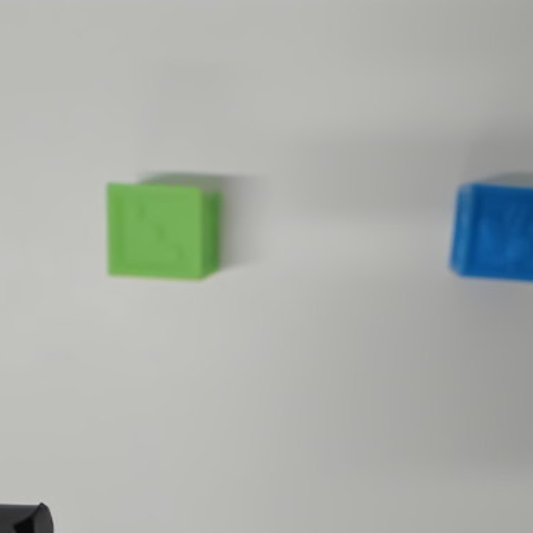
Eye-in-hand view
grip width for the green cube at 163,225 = 67 millimeters
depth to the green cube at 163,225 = 419 millimeters
